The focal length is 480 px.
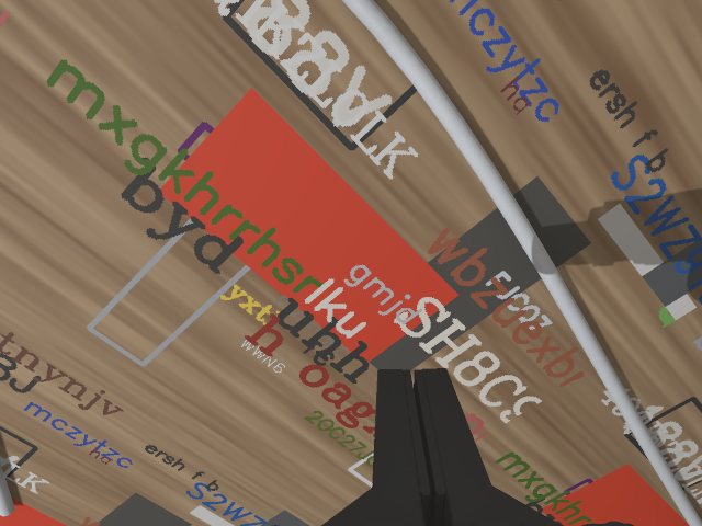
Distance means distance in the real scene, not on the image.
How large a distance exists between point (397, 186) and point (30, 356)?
0.478 ft

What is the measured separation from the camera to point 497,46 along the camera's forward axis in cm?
12.6

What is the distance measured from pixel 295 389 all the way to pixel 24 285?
0.099 meters

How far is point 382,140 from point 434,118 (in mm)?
16

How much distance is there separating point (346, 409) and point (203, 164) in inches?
4.15

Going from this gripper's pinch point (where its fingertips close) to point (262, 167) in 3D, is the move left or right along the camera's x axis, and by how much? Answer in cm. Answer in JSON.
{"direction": "left", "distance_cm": 3.9}

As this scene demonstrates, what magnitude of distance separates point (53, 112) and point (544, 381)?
184 mm

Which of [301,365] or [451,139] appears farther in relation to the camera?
[301,365]

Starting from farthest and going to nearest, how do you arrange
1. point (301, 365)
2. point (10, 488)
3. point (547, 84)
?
point (10, 488) > point (301, 365) > point (547, 84)

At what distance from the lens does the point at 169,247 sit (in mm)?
154

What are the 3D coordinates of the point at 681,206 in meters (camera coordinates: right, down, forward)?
(0.101, -0.017, 0.147)

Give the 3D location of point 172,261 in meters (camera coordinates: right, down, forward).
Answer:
(-0.058, -0.001, 0.156)

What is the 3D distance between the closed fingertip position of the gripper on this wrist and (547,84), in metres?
0.092

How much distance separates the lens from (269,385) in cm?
18.1

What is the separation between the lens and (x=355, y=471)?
0.203 meters

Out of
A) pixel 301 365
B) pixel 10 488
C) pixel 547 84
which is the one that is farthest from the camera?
pixel 10 488

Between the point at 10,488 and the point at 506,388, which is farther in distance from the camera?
the point at 10,488

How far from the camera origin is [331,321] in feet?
0.548

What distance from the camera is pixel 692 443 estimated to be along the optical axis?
0.640 ft

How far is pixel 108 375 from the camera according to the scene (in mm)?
179

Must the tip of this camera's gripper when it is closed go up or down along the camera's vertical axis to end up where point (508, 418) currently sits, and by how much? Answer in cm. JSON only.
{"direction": "down", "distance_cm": 3.4}

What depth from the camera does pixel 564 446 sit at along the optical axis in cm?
19.6

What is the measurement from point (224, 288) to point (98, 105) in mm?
65

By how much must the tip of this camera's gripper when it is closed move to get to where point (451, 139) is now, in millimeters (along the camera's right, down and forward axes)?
(16, -63, 38)

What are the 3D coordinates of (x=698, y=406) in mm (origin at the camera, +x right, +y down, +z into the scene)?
(134, 55, 185)

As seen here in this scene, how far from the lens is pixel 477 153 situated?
13.4 centimetres
